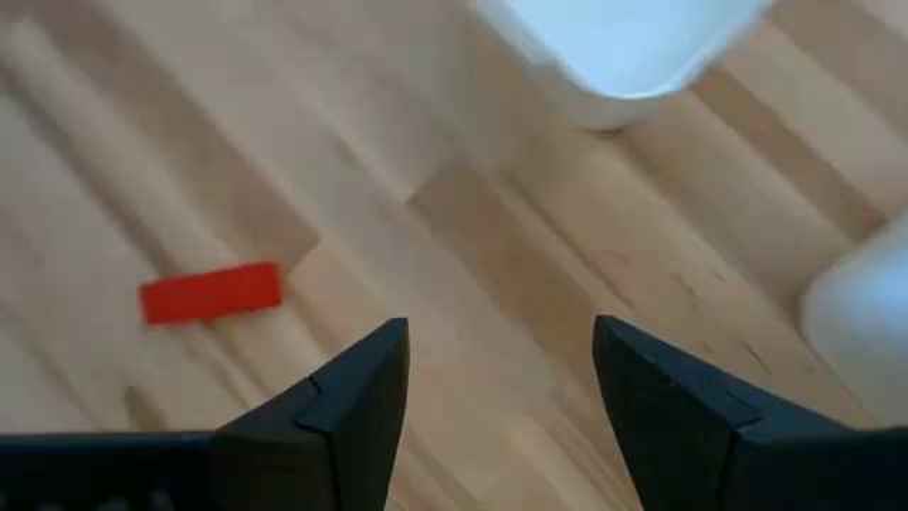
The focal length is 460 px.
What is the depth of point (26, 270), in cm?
27.7
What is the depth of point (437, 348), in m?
0.235
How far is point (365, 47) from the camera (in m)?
0.239
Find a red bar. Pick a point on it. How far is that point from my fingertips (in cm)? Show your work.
Where the fingertips would meet: pixel (506, 335), depth ~ 10.9 cm
Red bar: pixel (237, 290), depth ~ 25.0 cm
Forward = object depth - fingertip depth = 25.0 - 10.9 = 14.1 cm
Right of the fingertips ~ -13.4 cm
Down from the fingertips ~ -0.1 cm
Straight-line distance = sqrt(forward**2 + right**2 + down**2) = sqrt(14.1**2 + (-13.4)**2 + (-0.1)**2) = 19.5 cm
